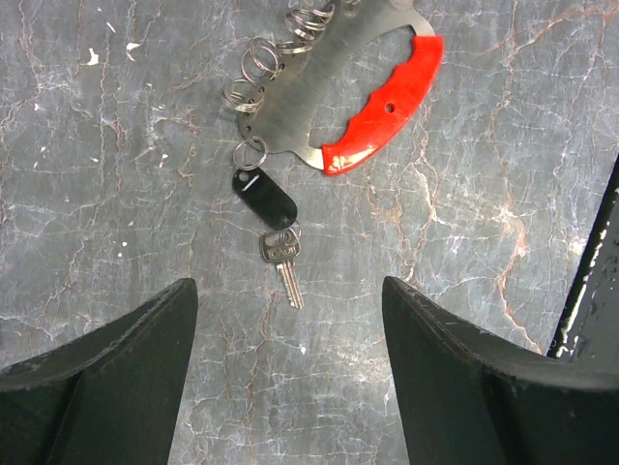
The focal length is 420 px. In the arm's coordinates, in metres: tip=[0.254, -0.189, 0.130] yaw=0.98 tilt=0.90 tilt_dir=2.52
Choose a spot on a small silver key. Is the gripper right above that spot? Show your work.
Small silver key: at (281, 241)
Going straight down, the gripper lands at: (282, 266)
Gap right in the picture ≈ 0.000 m
Gap up in the picture ≈ 0.016 m
Picture right, in the arm's axes = (cos(yaw), sin(yaw)) = (cos(0.98), sin(0.98)) = (0.557, 0.830)
Picture up, in the arm's axes = (-sin(yaw), cos(yaw)) = (-0.830, 0.557)
Move = gap right · picture right + gap up · picture up = 0.000 · (0.557, 0.830) + 0.016 · (-0.830, 0.557) = (-0.013, 0.009) m
New position = tip + move = (0.254, -0.189) + (-0.013, 0.009) = (0.241, -0.180) m
Length of the move = √((-0.013)² + 0.009²) = 0.016 m
Lined up (within 0.02 m)? 0.016 < 0.02, so yes
